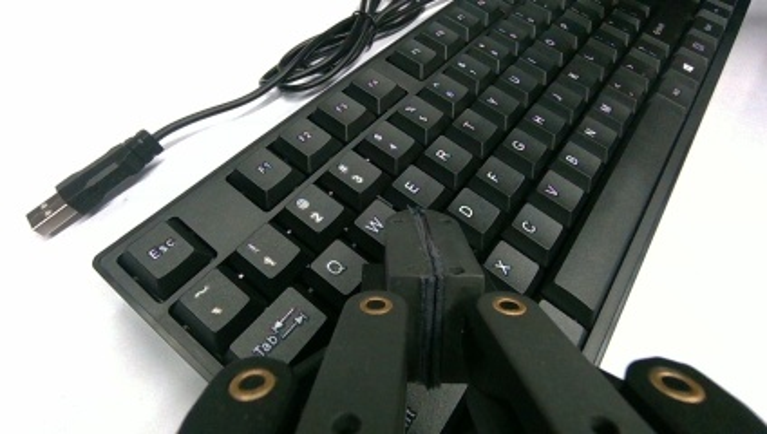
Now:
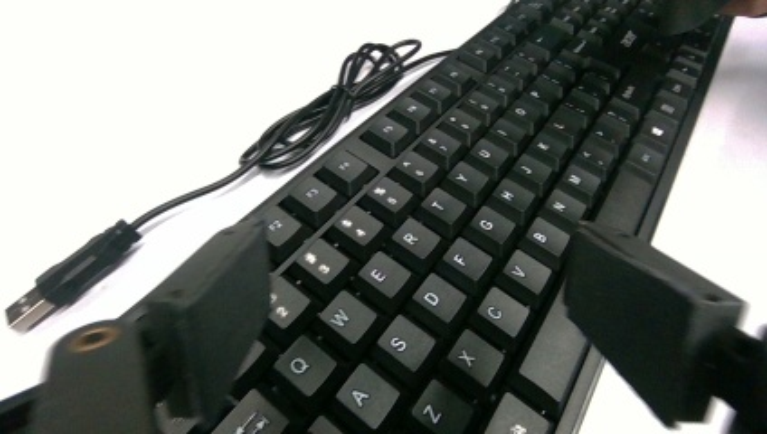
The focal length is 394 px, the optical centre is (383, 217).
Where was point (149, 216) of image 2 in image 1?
[171, 128]
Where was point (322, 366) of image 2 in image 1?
[358, 268]
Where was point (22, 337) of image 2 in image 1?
[46, 242]
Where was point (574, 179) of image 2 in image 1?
[605, 108]
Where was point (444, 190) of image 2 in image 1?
[475, 113]
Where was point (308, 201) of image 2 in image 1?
[337, 115]
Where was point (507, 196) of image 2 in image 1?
[538, 120]
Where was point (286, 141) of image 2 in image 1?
[307, 65]
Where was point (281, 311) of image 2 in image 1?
[315, 217]
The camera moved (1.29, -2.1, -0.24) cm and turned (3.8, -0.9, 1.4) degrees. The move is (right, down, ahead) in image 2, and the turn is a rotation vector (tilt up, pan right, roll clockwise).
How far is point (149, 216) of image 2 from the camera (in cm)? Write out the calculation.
Match in image 1: (171, 128)
Lens distortion: small
Without the rotation = (171, 128) rotated by (-3.8, 0.9, -1.4) degrees = (180, 161)
Disparity in y = 161 - 216 = -55 px
Pixels from centre = 161 - 217 = -56 px
Depth = (focal length * move down - pixels from centre * move ahead) / disparity = (394 * (-2.1) - (-56) * (-0.24)) / (-55) = (-827.4 - 13.44) / (-55) = -840.84 / (-55) = 15.3 cm
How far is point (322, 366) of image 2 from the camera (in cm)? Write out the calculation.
Match in image 1: (358, 268)
Lens distortion: small
Without the rotation = (358, 268) rotated by (-3.8, 0.9, -1.4) degrees = (366, 295)
Disparity in y = 295 - 366 = -71 px
Pixels from centre = 295 - 217 = 78 px
Depth = (focal length * move down - pixels from centre * move ahead) / disparity = (394 * (-2.1) - 78 * (-0.24)) / (-71) = (-827.4 - (-18.72)) / (-71) = -808.68 / (-71) = 11.4 cm
